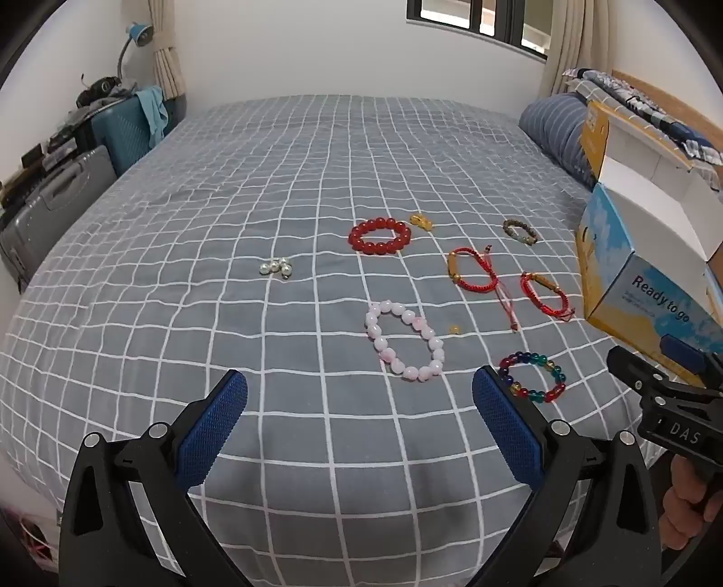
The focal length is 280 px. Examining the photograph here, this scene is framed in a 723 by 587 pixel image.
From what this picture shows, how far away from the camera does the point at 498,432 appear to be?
0.081 m

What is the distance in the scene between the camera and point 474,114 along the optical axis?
891mm

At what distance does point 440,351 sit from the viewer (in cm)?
22.4

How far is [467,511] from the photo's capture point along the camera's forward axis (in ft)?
0.444

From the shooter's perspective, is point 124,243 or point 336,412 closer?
point 336,412

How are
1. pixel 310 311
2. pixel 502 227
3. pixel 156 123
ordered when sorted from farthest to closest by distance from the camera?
pixel 156 123 → pixel 502 227 → pixel 310 311

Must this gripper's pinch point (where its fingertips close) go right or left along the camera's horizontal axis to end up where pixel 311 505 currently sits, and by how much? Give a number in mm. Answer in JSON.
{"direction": "left", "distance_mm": 30}

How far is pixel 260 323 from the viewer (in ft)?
0.772

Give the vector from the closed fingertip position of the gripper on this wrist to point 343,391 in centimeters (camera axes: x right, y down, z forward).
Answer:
(-1.2, 3.6, 6.8)

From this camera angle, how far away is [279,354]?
216 millimetres

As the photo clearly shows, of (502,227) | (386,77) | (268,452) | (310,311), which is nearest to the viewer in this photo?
(268,452)

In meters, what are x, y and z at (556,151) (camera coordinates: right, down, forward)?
(0.724, -0.537, 0.727)

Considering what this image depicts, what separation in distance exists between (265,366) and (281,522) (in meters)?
0.122

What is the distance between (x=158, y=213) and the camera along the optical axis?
1.243ft

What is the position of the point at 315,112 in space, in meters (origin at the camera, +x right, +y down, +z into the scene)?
(-0.151, -0.633, 0.796)

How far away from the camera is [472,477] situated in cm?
15.3

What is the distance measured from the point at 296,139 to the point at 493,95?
0.956m

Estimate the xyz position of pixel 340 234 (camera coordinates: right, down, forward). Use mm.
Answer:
(-22, -75, 331)

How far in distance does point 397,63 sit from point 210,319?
3.878 ft

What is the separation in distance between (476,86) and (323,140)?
83.7cm

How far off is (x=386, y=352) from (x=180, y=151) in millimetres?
867

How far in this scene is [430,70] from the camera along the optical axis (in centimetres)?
85.1

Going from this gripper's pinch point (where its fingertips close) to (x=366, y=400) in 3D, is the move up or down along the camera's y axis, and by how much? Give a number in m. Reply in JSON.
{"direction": "down", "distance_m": 0.041}

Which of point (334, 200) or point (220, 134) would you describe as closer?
point (334, 200)

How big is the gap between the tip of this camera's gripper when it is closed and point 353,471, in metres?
0.084

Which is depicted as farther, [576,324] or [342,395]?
[576,324]

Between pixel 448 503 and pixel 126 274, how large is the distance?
0.423m
